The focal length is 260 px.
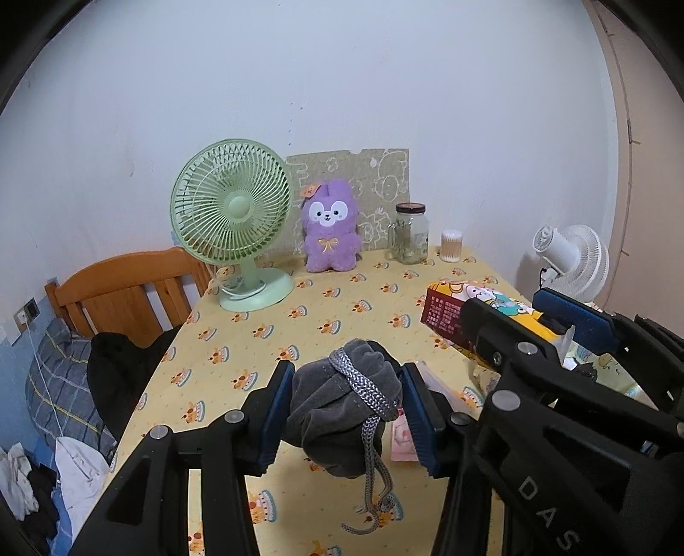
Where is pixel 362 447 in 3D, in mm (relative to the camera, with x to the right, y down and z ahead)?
(7, 61, 96)

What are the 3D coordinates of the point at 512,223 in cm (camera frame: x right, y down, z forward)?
(55.6, -24.9, 71.8)

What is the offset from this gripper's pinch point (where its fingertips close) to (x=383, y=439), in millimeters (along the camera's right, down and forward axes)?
(42, 117, 123)

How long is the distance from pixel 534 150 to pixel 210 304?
104.9 cm

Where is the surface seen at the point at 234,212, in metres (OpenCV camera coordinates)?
(-0.171, -0.135, 0.370)

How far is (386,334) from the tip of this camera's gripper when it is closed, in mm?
288

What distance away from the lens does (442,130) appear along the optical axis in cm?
57.2

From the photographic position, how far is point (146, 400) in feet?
0.98

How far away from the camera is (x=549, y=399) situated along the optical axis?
0.166ft

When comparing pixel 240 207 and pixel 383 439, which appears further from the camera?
pixel 240 207

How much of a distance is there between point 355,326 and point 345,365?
1.086ft

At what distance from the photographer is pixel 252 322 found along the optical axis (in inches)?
18.50

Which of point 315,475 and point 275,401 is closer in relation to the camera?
point 275,401

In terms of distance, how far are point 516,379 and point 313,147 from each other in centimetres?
66.9

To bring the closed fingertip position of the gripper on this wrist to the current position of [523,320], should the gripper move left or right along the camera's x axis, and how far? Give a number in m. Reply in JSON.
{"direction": "right", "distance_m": 0.073}

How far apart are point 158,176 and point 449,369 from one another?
829mm

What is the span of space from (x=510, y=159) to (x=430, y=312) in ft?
2.61

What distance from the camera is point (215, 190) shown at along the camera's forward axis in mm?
352

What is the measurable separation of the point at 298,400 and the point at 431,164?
70.6cm

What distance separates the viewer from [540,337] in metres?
0.07

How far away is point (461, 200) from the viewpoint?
0.68m

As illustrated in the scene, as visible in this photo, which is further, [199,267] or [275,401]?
[199,267]

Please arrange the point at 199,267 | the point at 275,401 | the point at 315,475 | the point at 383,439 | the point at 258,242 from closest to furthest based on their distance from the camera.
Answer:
the point at 275,401 → the point at 315,475 → the point at 383,439 → the point at 258,242 → the point at 199,267

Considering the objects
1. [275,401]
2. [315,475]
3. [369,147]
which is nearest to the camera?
[275,401]

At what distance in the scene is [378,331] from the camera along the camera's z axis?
1.367ft

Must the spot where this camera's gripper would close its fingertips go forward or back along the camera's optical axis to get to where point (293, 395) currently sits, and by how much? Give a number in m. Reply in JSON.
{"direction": "back", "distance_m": 0.023}

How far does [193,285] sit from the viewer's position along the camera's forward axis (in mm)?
713
